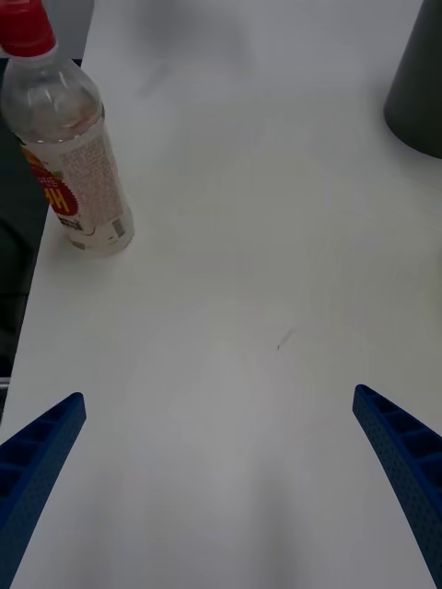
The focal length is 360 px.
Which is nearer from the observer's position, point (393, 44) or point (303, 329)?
point (303, 329)

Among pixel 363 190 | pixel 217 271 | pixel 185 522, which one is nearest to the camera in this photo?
pixel 185 522

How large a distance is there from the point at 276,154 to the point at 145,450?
36.4 centimetres

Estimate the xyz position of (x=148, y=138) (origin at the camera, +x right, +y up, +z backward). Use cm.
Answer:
(-8.4, 19.4, -44.0)

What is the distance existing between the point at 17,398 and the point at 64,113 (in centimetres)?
21.3

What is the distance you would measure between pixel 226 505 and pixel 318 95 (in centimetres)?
52.8

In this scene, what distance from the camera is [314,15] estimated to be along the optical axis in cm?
62.6

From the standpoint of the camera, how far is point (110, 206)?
0.307 meters

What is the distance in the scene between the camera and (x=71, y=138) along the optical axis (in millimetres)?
241

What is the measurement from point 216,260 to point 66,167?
16.0 centimetres

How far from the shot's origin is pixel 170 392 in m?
0.296

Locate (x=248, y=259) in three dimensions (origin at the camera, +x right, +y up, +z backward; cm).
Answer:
(3.1, 3.8, -36.6)

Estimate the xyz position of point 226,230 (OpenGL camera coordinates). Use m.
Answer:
(0.009, 0.070, -0.381)

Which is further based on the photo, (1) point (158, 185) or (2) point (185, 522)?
(1) point (158, 185)

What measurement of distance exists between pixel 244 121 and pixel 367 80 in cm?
23.0

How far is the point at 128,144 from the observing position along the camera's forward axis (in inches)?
17.05

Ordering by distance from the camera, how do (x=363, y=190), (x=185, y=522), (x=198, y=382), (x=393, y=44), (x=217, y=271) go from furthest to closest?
(x=393, y=44), (x=363, y=190), (x=217, y=271), (x=198, y=382), (x=185, y=522)

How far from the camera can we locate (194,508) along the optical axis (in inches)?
10.14

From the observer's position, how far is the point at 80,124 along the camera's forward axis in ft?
0.783

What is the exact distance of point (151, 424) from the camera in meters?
0.282

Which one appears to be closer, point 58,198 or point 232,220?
point 58,198

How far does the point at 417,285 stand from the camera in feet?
1.220

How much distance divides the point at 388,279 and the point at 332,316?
80 millimetres
